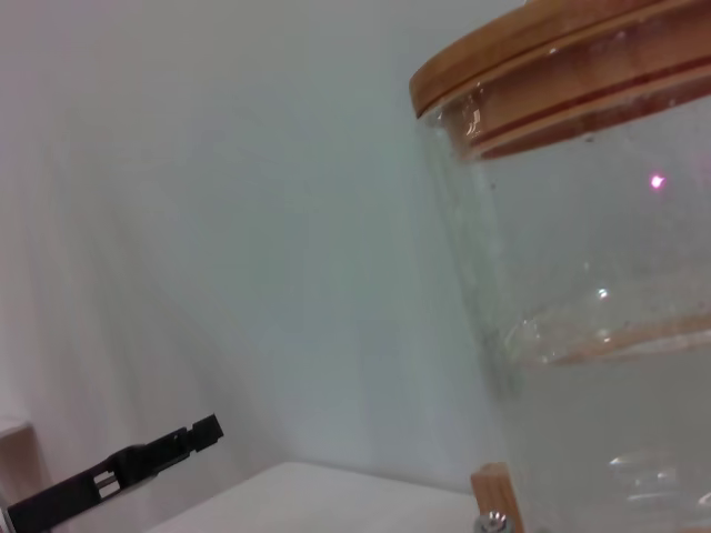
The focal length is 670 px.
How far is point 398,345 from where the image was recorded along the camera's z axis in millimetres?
648

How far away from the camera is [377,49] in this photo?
1.869 ft

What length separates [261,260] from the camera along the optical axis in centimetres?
76.6

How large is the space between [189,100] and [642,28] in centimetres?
65.4

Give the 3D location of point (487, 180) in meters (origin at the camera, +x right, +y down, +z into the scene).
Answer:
(0.059, -0.042, 0.322)

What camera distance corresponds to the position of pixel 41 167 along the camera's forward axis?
1125mm

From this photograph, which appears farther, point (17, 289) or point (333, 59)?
point (17, 289)

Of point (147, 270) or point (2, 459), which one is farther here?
point (2, 459)

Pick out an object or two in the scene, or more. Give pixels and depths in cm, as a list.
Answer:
- wooden lid (556, 67): 21.8 cm
- jar (578, 279): 33.3 cm

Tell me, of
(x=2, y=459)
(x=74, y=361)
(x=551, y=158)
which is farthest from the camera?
(x=2, y=459)

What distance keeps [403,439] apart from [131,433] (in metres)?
0.665

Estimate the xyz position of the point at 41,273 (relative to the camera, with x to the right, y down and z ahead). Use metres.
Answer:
(-0.596, 0.010, 1.260)

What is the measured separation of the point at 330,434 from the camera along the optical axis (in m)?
0.763

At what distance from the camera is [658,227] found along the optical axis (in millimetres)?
303

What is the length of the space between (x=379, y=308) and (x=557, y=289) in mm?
324

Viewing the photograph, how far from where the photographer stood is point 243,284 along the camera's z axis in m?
0.805

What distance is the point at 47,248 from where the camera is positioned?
120.7 cm

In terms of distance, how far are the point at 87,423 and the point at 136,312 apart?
40.7cm
